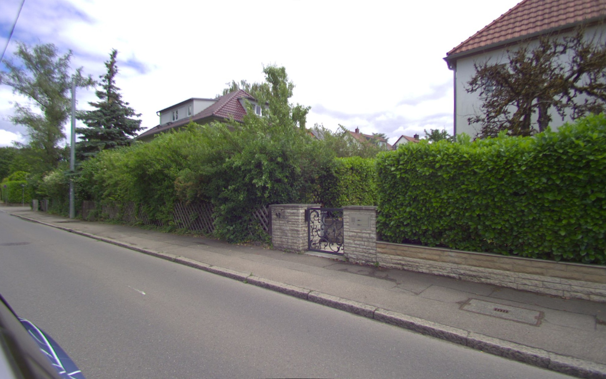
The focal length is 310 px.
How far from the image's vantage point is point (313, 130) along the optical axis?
362 inches

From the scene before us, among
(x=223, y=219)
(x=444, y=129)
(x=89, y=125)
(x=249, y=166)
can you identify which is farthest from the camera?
(x=444, y=129)

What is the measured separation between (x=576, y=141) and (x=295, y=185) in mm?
6146

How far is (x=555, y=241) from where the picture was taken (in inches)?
169

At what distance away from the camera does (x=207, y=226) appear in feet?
34.1

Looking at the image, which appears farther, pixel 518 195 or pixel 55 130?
pixel 55 130

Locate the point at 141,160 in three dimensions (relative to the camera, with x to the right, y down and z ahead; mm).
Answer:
(-5993, -1044, 12071)

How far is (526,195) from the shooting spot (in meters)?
4.36

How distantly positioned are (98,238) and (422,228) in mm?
11018

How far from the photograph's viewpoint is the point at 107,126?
21.5 m

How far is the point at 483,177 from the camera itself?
472 centimetres

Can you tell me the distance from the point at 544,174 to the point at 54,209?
3165 centimetres

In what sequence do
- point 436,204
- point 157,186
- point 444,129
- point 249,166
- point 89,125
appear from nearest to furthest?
point 436,204 → point 249,166 → point 157,186 → point 89,125 → point 444,129

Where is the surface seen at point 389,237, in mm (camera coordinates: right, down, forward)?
(1746, 914, 5998)

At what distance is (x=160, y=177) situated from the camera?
473 inches

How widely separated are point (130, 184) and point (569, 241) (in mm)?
14936

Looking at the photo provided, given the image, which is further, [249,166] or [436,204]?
[249,166]

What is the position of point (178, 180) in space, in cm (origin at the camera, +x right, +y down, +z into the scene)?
(-427, -28, 1118)

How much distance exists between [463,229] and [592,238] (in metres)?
1.62

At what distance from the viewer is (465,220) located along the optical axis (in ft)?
16.4

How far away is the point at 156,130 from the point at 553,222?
107 feet

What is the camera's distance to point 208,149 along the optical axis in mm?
9009

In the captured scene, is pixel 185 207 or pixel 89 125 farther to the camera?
pixel 89 125
